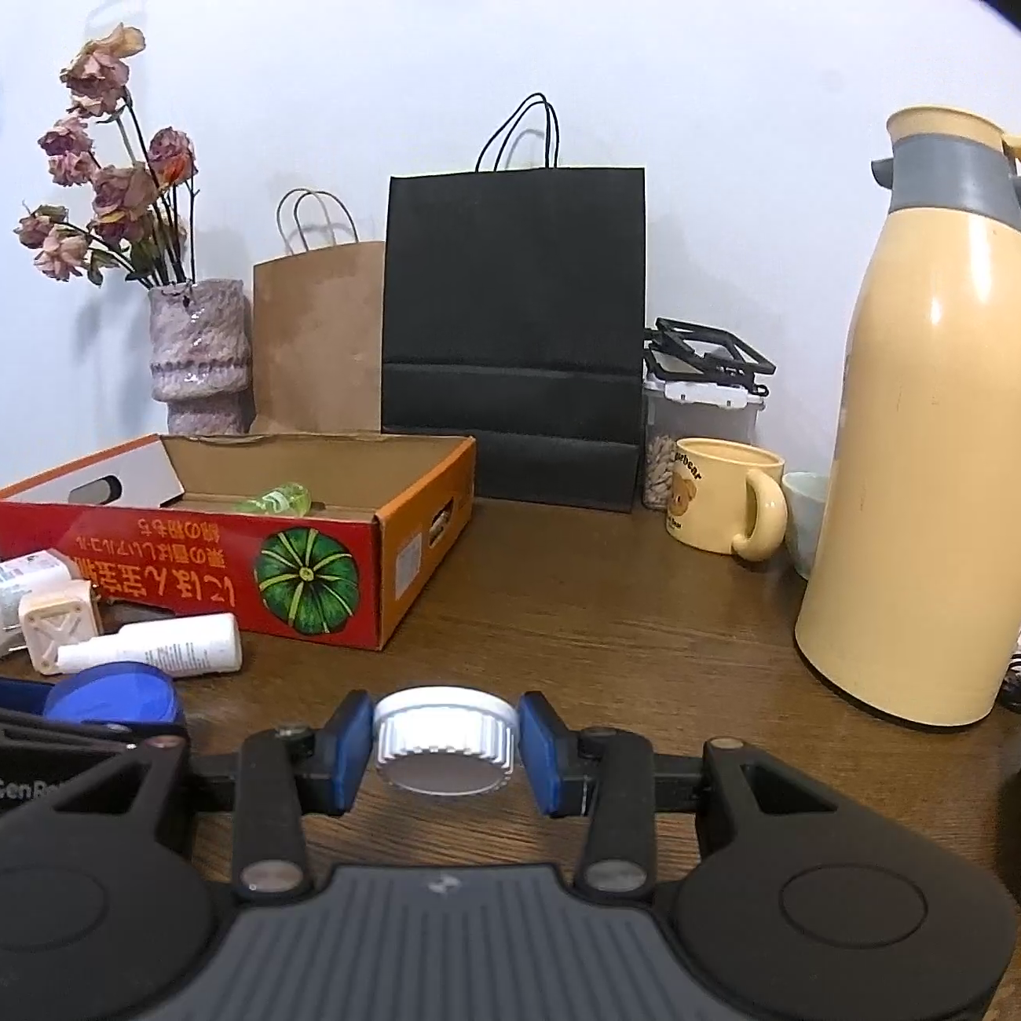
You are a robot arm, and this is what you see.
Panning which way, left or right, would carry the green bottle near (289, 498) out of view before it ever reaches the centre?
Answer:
right
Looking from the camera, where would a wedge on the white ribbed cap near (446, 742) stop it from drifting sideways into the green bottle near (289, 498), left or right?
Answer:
left
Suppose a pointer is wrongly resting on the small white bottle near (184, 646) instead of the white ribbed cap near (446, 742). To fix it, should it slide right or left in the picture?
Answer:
right
